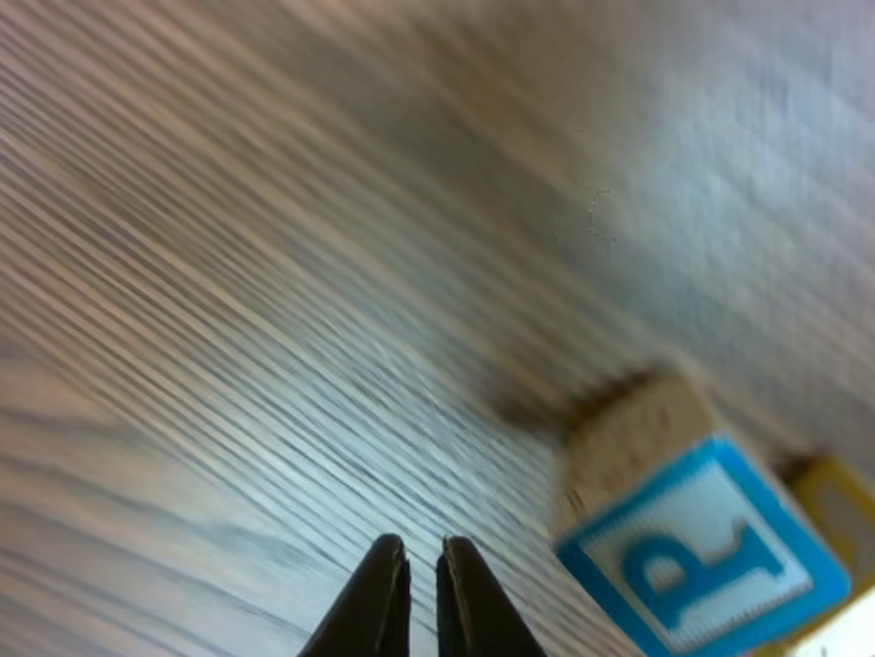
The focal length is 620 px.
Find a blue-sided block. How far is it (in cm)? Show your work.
Position in the image: (703, 564)
Edges: (620, 627), (790, 506)
Apparent size = sqrt((790 - 620)**2 + (627 - 506)**2) = 209 px
True size ~ 2.9 cm
Distance from the camera = focal length * true size / apparent size = 620 * 2.9 / 209 = 8.6 cm
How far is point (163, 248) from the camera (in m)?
0.123
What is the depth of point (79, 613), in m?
0.154
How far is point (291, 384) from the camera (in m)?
0.125
